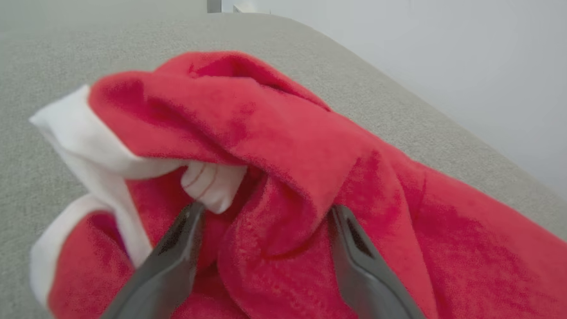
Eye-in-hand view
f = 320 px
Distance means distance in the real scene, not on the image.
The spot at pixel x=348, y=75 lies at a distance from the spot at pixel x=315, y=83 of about 4.9 centimeters.
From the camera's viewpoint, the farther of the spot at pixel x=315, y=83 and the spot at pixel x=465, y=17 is the spot at pixel x=465, y=17.
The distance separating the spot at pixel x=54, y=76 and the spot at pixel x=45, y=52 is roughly 4.3 centimeters.
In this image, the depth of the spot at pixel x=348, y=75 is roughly 32.0 centimeters.
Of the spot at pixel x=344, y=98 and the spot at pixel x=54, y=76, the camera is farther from the spot at pixel x=344, y=98.
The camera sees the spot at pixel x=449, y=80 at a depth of 52.8 centimeters.
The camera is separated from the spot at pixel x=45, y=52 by 24.7 centimeters.
